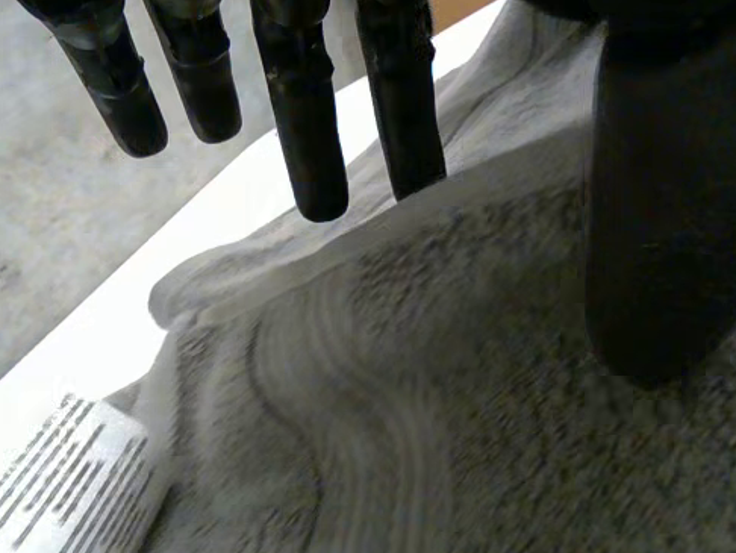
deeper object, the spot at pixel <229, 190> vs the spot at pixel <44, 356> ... the spot at pixel <229, 190>
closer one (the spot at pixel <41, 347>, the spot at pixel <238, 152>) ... the spot at pixel <41, 347>
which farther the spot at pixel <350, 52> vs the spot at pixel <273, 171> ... the spot at pixel <350, 52>
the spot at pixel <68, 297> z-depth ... 66.5 cm
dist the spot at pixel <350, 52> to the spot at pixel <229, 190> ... 64.3 cm
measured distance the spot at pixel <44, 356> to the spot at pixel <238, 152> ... 46.8 cm
